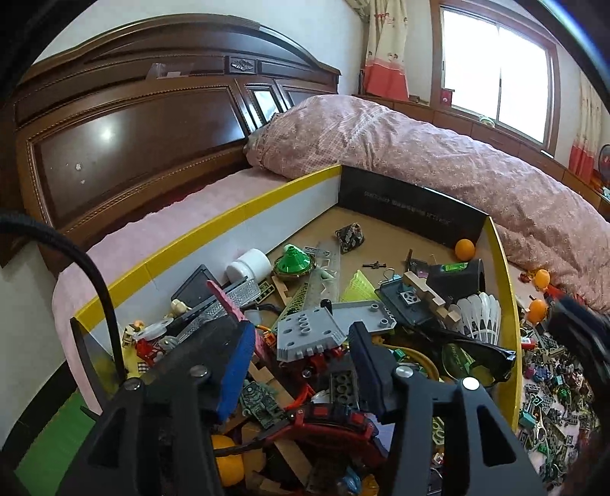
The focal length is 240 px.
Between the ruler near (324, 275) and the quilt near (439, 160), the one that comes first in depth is the ruler.
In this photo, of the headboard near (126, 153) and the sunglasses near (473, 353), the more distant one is the headboard.
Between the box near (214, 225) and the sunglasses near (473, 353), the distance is 27.9 cm.
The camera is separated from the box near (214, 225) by 25.0 cm.
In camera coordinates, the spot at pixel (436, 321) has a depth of 17.6 cm.
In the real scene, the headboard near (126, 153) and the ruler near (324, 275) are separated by 53.2 cm, point to point.
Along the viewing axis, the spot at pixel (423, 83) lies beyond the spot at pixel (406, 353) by 147.0 cm.
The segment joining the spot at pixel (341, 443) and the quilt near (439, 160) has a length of 56.5 cm.
